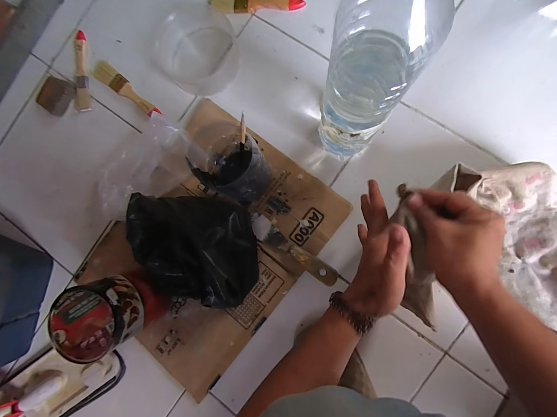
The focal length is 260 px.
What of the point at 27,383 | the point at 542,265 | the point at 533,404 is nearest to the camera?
the point at 533,404

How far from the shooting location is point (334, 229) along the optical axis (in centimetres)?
42.9

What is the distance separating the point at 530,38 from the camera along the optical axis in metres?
0.41

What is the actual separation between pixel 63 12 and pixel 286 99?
537mm

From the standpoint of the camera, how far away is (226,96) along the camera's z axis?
0.47 m

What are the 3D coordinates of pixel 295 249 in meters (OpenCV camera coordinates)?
(0.028, 0.067, 0.413)

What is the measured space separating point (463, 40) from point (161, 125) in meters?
0.53

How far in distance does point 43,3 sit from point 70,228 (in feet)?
1.55

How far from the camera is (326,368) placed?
27.0 centimetres

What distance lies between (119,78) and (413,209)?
0.58 meters

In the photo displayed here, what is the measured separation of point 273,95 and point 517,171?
0.39m

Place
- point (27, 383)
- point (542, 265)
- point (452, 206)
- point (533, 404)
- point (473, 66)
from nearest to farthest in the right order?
1. point (533, 404)
2. point (452, 206)
3. point (542, 265)
4. point (473, 66)
5. point (27, 383)

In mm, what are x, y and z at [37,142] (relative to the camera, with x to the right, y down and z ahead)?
(-513, -140, 545)

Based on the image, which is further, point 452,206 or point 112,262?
point 112,262

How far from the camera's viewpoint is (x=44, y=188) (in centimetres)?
55.2

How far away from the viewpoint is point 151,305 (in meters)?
0.39

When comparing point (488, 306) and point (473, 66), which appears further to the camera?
point (473, 66)

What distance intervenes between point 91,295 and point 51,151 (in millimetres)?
400

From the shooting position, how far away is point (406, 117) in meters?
0.43

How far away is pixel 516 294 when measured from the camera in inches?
14.88

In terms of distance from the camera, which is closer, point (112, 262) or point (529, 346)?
point (529, 346)

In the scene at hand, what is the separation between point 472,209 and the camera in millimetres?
254

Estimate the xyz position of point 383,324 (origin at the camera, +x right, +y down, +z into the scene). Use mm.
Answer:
(171, 188, 416)
